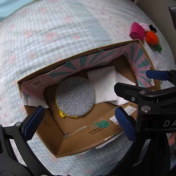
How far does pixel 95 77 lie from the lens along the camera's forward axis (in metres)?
0.238

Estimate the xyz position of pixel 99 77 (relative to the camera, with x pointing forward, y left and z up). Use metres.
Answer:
(0.239, -0.034, 0.031)

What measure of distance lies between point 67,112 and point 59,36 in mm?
243

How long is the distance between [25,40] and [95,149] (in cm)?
46.5

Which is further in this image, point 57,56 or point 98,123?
point 57,56

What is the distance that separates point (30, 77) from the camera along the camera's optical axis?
4.93 inches

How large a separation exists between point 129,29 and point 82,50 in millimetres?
270

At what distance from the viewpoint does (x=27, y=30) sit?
0.207m

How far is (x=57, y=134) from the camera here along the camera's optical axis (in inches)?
6.95

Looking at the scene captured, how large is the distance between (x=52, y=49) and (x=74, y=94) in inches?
6.10

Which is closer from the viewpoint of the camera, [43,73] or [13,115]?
[43,73]

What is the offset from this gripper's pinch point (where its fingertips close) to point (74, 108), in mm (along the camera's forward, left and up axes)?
(80, 22, -26)

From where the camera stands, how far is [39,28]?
0.217 m

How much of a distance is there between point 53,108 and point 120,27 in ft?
1.329

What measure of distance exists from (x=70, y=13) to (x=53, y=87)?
317mm

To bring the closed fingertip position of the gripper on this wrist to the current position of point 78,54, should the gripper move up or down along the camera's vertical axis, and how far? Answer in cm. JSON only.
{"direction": "up", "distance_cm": 8.7}

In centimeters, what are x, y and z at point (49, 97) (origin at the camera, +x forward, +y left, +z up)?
(20.9, 10.5, -2.6)

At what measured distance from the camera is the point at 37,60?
0.707 ft

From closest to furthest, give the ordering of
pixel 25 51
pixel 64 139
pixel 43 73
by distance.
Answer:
pixel 43 73
pixel 64 139
pixel 25 51

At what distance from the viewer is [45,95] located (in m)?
0.207

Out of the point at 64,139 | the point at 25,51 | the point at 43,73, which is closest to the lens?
the point at 43,73

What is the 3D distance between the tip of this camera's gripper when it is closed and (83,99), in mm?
88

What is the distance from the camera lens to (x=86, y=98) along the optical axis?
222mm

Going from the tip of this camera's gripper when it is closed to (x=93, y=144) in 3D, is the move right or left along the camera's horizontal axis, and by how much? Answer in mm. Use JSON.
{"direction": "right", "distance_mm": 26}

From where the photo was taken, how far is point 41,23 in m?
0.218

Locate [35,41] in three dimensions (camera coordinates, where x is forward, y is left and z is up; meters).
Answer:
(0.215, 0.180, 0.161)

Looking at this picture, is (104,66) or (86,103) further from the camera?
(104,66)
